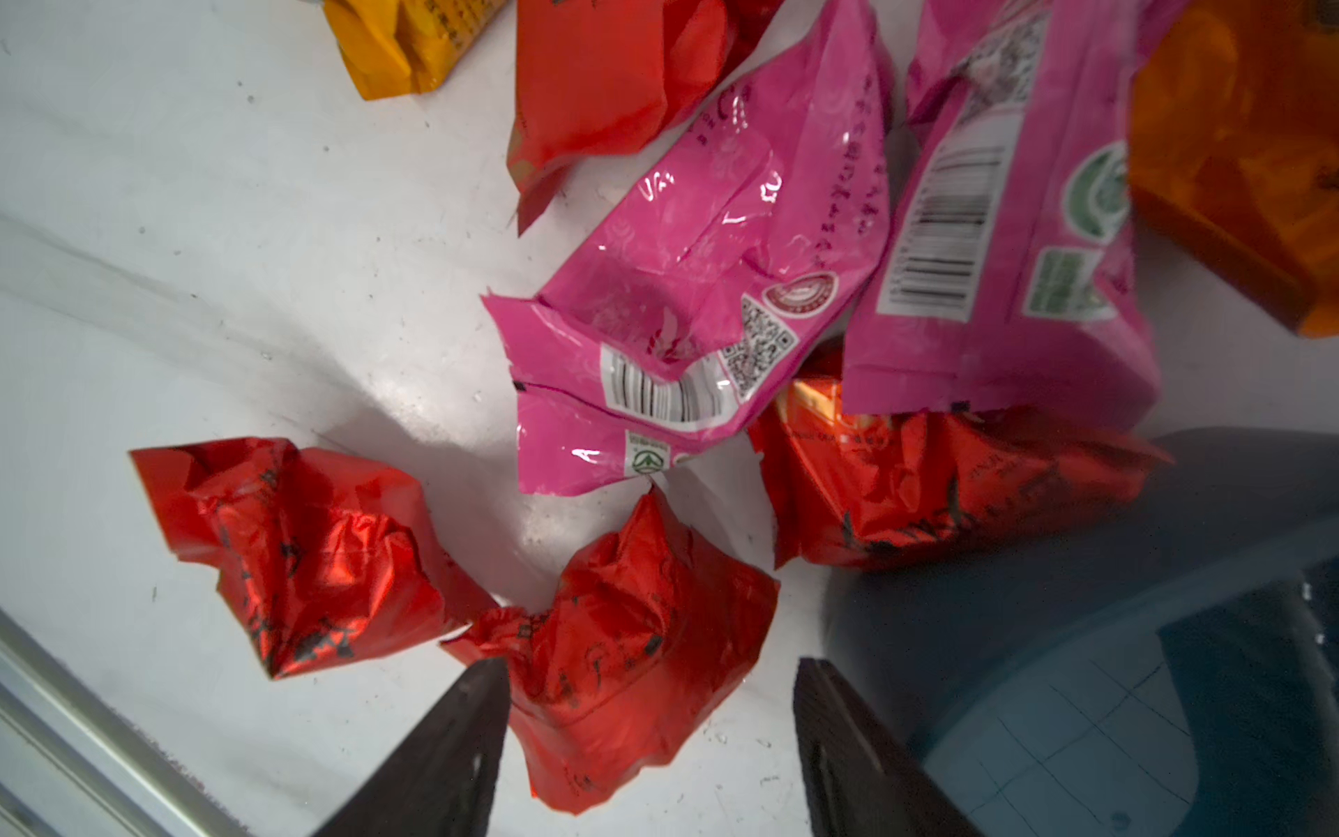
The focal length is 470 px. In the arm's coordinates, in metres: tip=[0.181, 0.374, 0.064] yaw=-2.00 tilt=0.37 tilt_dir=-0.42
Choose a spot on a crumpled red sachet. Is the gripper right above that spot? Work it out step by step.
Crumpled red sachet: at (637, 616)
Going straight down, the gripper lands at: (659, 661)
Offset right in the image ≈ -0.006 m
Offset up in the image ≈ 0.007 m
Image right, in the arm's axes = (cos(yaw), sin(yaw)) = (cos(-2.00), sin(-2.00)) = (-0.416, -0.909)
Image up, in the arm's axes = (-sin(yaw), cos(yaw)) = (0.909, -0.416)
Move = offset right · image right + offset up · image up = -0.006 · (-0.416, -0.909) + 0.007 · (0.909, -0.416) = (0.009, 0.003) m
New position = tip + move = (0.181, 0.374) + (0.009, 0.003) = (0.190, 0.377) m
Length of the move = √(0.009² + 0.003²) = 0.009 m
Lined up (within 0.02 m)? 0.009 < 0.02, so yes
